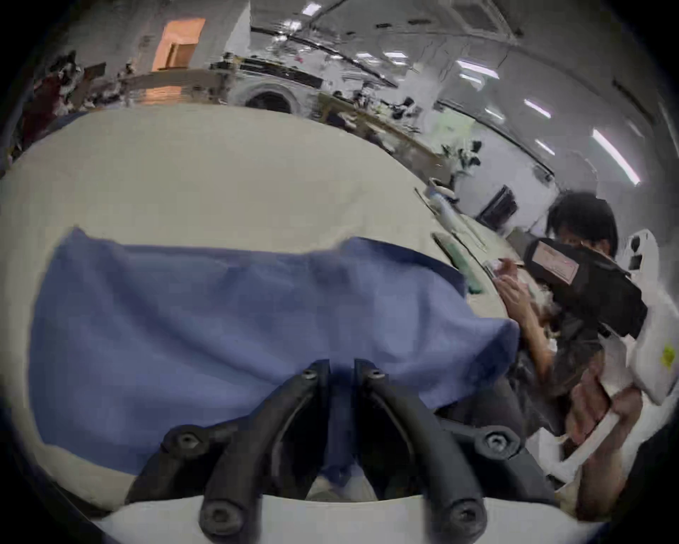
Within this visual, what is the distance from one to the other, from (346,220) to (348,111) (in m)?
1.455

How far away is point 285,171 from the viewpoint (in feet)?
1.112

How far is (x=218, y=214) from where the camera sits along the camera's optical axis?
0.195 meters

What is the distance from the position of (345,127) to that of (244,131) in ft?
15.719

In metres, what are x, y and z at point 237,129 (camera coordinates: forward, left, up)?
(0.412, 0.278, 0.390)

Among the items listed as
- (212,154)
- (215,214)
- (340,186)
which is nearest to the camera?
(215,214)

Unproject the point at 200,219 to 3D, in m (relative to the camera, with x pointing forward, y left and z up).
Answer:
(0.179, 0.149, 0.057)

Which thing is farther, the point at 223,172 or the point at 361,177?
the point at 361,177

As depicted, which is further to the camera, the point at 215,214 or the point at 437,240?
the point at 437,240

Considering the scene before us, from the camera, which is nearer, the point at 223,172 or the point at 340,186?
the point at 223,172

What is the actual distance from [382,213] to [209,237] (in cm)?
32.7

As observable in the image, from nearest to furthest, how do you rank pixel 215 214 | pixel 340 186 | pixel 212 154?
pixel 215 214 < pixel 212 154 < pixel 340 186

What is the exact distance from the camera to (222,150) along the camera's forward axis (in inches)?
11.75

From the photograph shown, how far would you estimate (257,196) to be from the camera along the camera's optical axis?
0.250 metres

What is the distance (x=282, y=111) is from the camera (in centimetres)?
109.3

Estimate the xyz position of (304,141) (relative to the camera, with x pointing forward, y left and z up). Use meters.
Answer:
(0.547, 0.113, 0.418)

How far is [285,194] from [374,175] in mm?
399

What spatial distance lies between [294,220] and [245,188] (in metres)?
0.092

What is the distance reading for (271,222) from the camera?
22.8 cm

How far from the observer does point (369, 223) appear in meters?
0.342

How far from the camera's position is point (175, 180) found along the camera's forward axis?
194 mm

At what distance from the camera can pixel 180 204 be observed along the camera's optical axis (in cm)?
17.6

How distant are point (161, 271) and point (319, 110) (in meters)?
1.651
